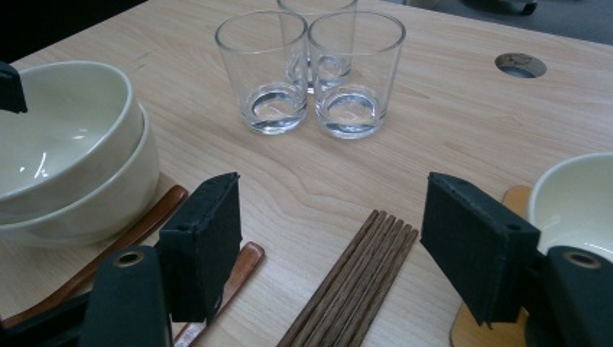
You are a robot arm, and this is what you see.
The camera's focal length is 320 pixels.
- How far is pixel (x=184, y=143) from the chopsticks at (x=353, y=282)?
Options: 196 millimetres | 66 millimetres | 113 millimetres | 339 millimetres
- 196 millimetres
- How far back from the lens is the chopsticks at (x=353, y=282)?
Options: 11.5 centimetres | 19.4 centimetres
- 19.4 centimetres
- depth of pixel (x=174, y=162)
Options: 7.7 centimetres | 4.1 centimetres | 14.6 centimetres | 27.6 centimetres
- 27.6 centimetres
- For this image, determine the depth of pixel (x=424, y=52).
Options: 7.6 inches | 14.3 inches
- 14.3 inches
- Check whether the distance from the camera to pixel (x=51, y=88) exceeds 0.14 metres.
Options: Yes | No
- Yes
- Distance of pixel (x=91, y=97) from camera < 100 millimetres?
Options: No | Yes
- No
